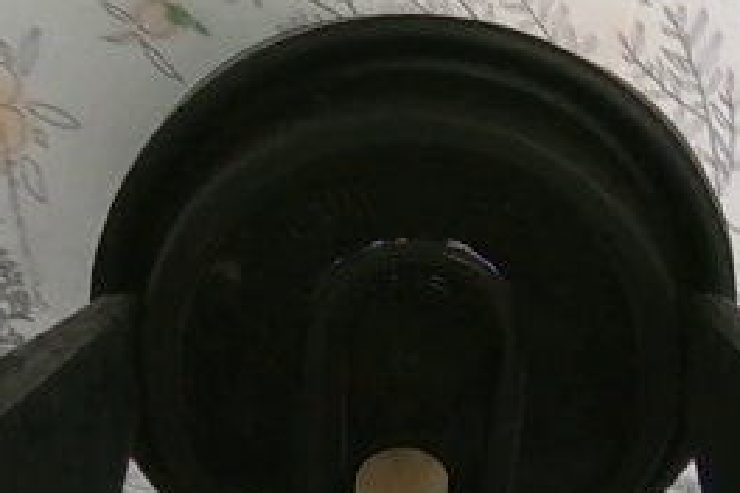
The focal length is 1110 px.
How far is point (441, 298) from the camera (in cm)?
14.1
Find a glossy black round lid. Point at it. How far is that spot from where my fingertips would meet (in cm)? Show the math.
Where the fingertips would meet: pixel (411, 325), depth ≈ 14.9 cm
Glossy black round lid: pixel (410, 242), depth ≈ 13.8 cm
Forward = object depth - fingertip depth = 13.8 - 14.9 = -1.1 cm
Right of the fingertips ≈ 0.0 cm
Down from the fingertips ≈ -1.2 cm
Distance = √(forward² + right² + down²) = √((-1.1)² + 0.0² + (-1.2)²) = 1.6 cm
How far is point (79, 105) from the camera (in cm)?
23.7
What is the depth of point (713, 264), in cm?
14.7
